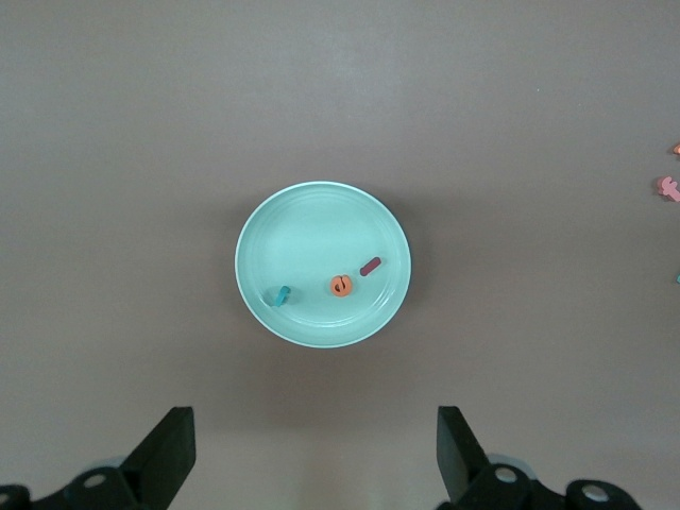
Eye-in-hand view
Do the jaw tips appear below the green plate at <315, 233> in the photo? yes
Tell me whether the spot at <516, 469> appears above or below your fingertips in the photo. below
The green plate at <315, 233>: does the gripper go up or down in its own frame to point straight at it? up
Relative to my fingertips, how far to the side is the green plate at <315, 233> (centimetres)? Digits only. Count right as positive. -2.3
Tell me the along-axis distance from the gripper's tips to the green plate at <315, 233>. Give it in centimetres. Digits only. 31.6
